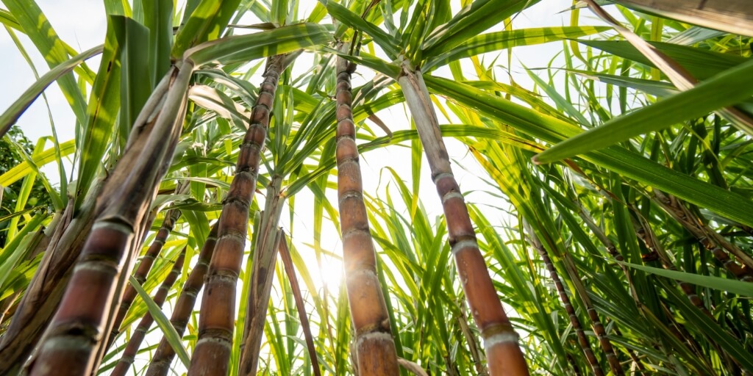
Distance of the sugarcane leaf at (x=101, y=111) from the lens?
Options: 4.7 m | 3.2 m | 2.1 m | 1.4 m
1.4 m
